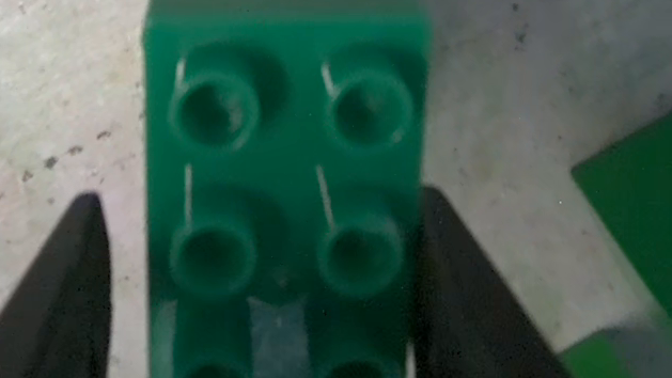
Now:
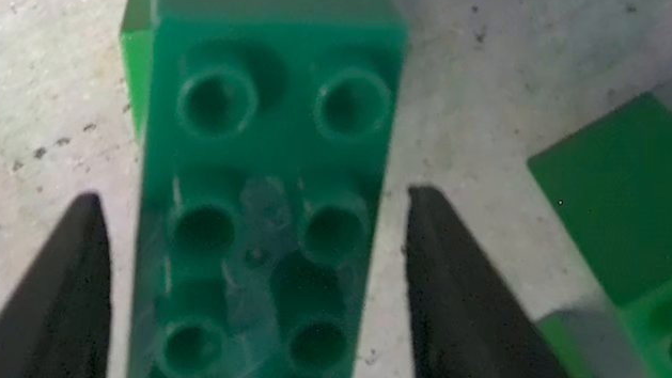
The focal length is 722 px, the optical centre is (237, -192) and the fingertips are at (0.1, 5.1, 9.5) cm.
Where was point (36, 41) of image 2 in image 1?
[46, 42]
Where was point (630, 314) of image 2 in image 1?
out of view
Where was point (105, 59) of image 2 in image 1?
[119, 62]
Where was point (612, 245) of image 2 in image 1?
[670, 260]
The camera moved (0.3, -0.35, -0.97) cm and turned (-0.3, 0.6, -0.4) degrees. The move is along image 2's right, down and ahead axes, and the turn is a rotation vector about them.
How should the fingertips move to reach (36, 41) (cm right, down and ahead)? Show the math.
In image 1: (46, 42)
Lens distortion: small
Corrected for the turn = (46, 42) rotated by (0.3, -0.6, 0.4) degrees = (37, 37)
Shift in y = 37 - 41 = -4 px, too small to triangulate
Depth: about 15.2 cm
Right of the camera: about -4.2 cm
Down from the camera: about 4.6 cm
From the fingertips = (right, down, depth) - fingertips = (-4.2, 4.6, 15.2) - (0.1, 5.1, 9.5) = (-4.3, -0.5, 5.7) cm
Between the fingers? no
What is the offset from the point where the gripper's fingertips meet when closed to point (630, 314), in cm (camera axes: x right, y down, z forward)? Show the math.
In image 1: out of view, so can't triangulate
Depth: about 12.7 cm
Right of the camera: about 6.9 cm
Down from the camera: about 8.3 cm
From the fingertips = (right, down, depth) - fingertips = (6.9, 8.3, 12.7) - (0.1, 5.1, 9.5) = (6.8, 3.2, 3.2) cm
Between the fingers? no
